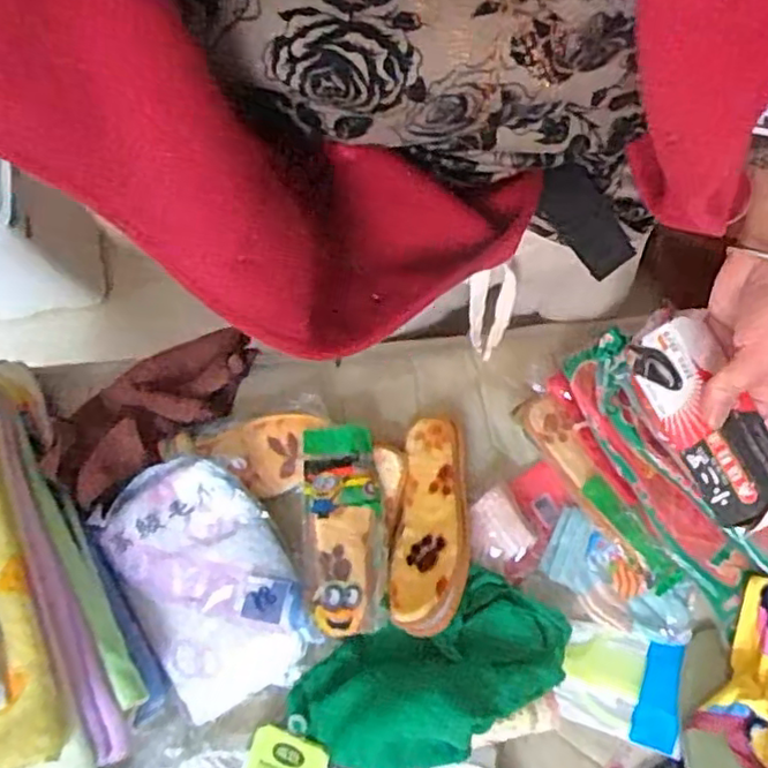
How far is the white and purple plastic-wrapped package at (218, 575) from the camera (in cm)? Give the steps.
Edge pixels: (150, 467), (265, 691)
Actual size: about 21.6 cm
Size in the image = sqrt((265 - 150)^2 + (691 - 467)^2) = 252 px
Focal length: about 730 px
Depth = focal length * actual size / size in the image = 730 * 21.6 / 252 = 62.6 cm
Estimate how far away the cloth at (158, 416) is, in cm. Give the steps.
Edge pixels: (57, 480), (251, 339)
Actual size: about 22.3 cm
Size in the image = sqrt((251 - 57)^2 + (480 - 339)^2) = 240 px
Depth = focal length * actual size / size in the image = 730 * 22.3 / 240 = 67.8 cm
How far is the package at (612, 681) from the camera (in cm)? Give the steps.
Edge pixels: (555, 689), (680, 717)
Actual size: about 11.3 cm
Size in the image = sqrt((680 - 555)^2 + (717 - 689)^2) = 128 px
Depth = focal length * actual size / size in the image = 730 * 11.3 / 128 = 64.4 cm
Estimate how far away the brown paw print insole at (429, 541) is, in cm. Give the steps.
Edge pixels: (444, 419), (420, 637)
Actual size: about 19.5 cm
Size in the image = sqrt((444 - 420)^2 + (637 - 419)^2) = 219 px
Depth = focal length * actual size / size in the image = 730 * 19.5 / 219 = 65.0 cm
